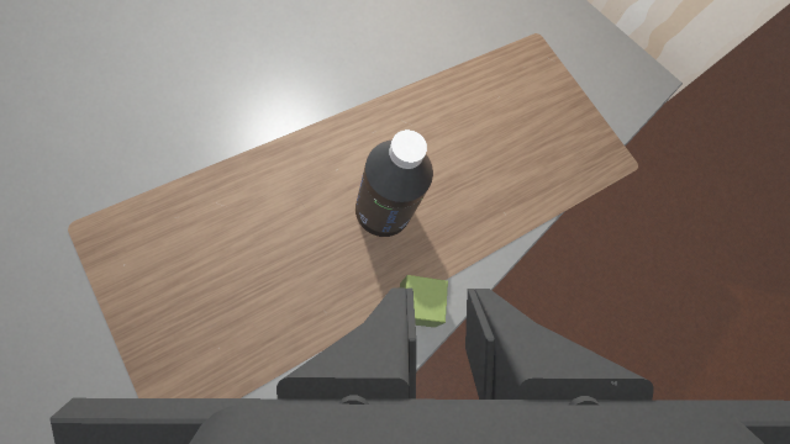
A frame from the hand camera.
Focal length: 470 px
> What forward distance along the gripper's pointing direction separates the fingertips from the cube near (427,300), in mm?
320 mm
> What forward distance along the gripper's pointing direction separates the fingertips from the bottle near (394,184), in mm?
297 mm
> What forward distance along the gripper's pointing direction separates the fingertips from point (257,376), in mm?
292 mm
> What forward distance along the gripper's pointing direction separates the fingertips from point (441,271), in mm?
381 mm
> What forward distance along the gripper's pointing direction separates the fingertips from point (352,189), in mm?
417 mm
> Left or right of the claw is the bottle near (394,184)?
Left
